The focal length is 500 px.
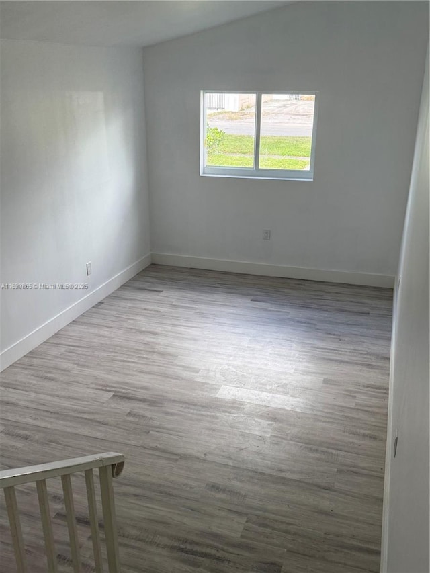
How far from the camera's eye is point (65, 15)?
307cm

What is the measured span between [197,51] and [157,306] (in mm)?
2486

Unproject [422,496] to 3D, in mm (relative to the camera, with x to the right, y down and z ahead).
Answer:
(460, 465, 1104)

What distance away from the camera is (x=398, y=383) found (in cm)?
253

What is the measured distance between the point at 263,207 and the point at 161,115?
1415mm

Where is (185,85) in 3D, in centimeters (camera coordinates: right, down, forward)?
(-29, -200, 496)

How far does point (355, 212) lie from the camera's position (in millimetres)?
4879

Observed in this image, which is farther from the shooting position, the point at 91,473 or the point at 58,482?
the point at 58,482

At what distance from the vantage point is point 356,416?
3.03 m

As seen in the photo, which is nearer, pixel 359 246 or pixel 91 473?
pixel 91 473

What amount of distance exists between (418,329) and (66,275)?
3103 mm

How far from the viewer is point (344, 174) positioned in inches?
188

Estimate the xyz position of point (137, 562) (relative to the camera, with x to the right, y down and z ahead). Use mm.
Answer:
(-328, 1168, 2109)

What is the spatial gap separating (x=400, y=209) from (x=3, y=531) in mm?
4110

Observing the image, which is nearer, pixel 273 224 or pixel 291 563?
pixel 291 563

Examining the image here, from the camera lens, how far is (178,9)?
370 cm

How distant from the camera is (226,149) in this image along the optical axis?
5172 mm

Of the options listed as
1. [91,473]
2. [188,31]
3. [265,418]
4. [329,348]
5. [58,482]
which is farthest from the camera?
[188,31]

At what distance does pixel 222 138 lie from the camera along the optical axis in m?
5.14

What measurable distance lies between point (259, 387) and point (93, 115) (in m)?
2.69

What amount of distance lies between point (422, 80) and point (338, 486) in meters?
3.46

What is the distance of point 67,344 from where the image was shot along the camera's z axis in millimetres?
3895

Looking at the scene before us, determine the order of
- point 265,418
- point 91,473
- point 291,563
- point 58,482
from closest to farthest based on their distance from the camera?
point 91,473, point 291,563, point 58,482, point 265,418
